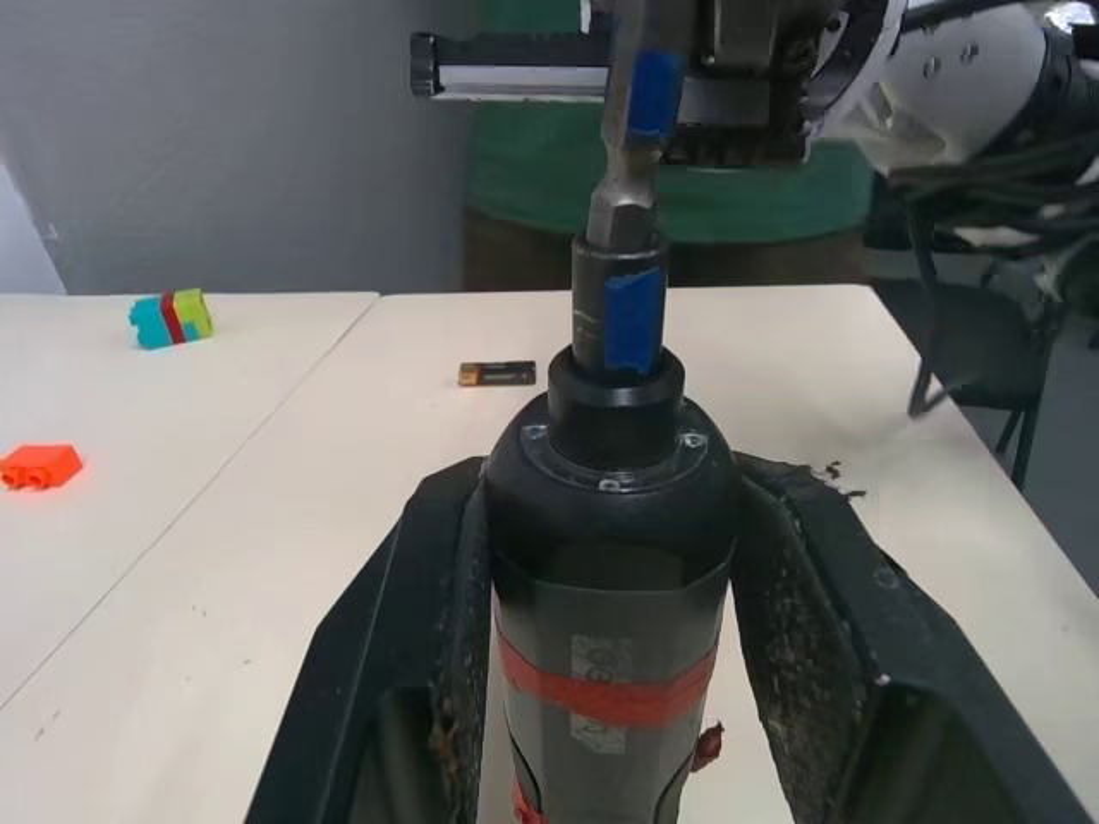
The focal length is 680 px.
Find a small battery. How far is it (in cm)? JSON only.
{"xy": [495, 371], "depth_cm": 44.3}
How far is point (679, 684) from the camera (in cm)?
9.1
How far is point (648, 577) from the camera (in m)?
0.079
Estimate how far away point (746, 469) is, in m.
0.085
